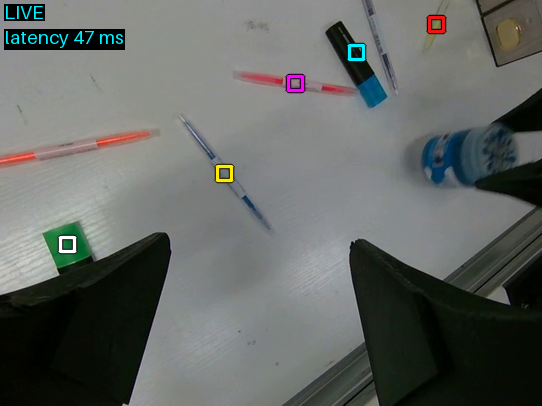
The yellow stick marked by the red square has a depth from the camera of 0.449 meters.
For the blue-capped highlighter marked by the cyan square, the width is 0.025 meters.
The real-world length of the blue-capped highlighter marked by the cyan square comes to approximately 0.104 meters.
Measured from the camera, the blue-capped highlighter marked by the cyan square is 0.384 meters away.
